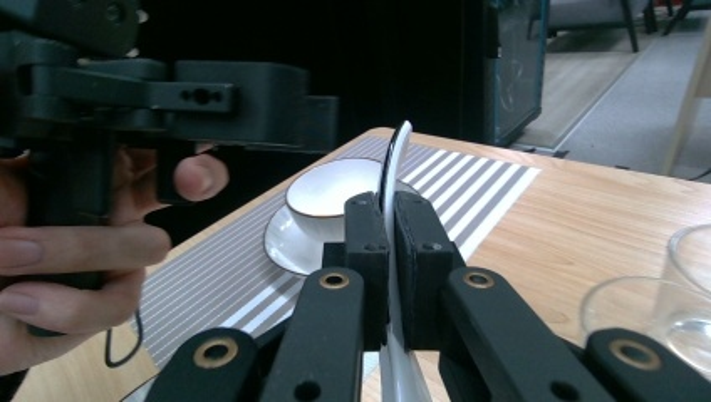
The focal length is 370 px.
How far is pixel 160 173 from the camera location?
156mm

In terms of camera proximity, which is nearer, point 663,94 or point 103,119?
point 103,119

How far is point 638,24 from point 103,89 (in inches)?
157.51

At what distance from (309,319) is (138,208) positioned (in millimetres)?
147

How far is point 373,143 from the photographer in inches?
24.57

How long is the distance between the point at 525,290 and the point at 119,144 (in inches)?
12.29

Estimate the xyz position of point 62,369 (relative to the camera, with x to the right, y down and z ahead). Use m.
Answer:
(-0.271, 0.157, 0.337)

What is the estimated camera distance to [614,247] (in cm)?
33.5

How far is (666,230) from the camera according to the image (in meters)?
0.339

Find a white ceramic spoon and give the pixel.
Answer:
(394,168)

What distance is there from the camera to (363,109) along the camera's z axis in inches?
61.44

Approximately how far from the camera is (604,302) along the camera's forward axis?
205 millimetres

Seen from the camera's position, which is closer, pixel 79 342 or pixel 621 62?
pixel 79 342

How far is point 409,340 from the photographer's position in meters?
0.076

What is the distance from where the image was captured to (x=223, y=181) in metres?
0.161

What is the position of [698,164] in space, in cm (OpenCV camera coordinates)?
(138.3, -14.9, 144.9)

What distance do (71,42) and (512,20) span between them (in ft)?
5.600
